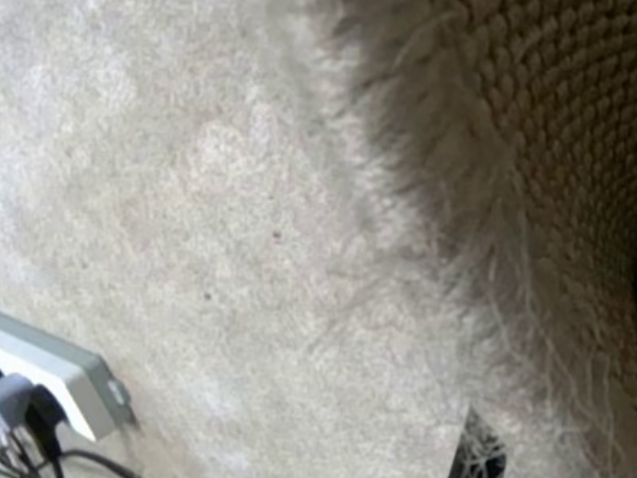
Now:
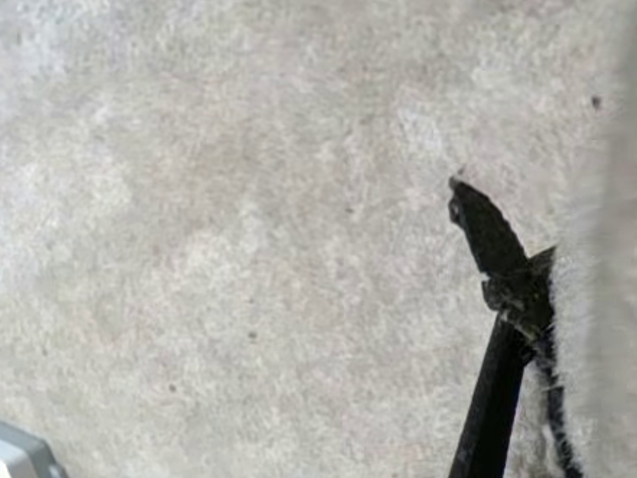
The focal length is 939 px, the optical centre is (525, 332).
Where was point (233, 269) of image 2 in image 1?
[248, 163]
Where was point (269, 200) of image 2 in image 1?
[273, 81]
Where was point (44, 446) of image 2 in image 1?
[100, 362]
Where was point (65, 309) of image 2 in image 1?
[95, 219]
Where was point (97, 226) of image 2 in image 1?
[109, 126]
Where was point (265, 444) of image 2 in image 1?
[304, 350]
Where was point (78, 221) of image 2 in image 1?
[91, 123]
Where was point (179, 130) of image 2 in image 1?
[172, 9]
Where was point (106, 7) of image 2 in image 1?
out of view
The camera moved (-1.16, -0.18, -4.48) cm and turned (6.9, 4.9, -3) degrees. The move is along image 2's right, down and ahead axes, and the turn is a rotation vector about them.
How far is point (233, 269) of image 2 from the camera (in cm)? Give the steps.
Match in image 1: (248, 163)
Lens distortion: small
With the camera's turn undone = (248, 163) rotated by (-6.9, -4.9, 3) degrees = (170, 258)
Parallax in x = 170 − 233 = -63 px
Pixels from centre = 170 − 525 = -355 px
Depth = (focal length × move right − pixels from centre × move ahead) ÷ parallax = (939 × (-1.16) − (-355) × (-4.48)) ÷ (-63) = (-1089.24 − 1590.4) ÷ (-63) = -2679.64 ÷ (-63) = 42.5 cm
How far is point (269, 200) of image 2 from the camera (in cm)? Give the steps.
Match in image 1: (273, 81)
Lens distortion: small
With the camera's turn undone = (273, 81) rotated by (-6.9, -4.9, 3) degrees = (203, 179)
Parallax in x = 203 − 269 = -66 px
Pixels from centre = 203 − 525 = -322 px
Depth = (focal length × move right − pixels from centre × move ahead) ÷ parallax = (939 × (-1.16) − (-322) × (-4.48)) ÷ (-66) = (-1089.24 − 1442.56) ÷ (-66) = -2531.8 ÷ (-66) = 38.4 cm
